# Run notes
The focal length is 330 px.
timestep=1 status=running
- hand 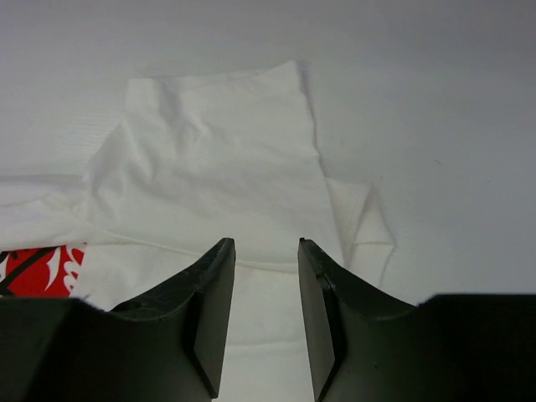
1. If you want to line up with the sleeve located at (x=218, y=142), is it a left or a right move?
left
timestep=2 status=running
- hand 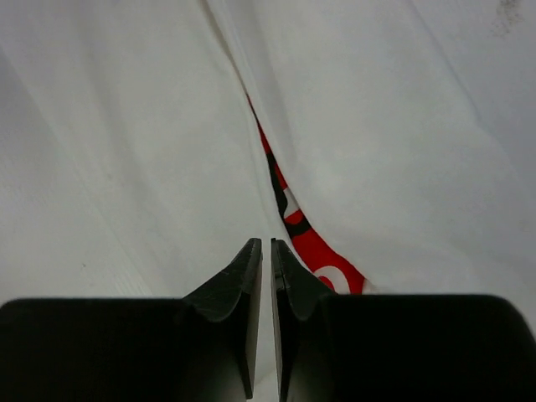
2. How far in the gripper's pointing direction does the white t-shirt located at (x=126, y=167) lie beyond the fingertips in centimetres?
8.0
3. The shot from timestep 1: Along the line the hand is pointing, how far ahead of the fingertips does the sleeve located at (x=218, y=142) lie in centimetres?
16.1
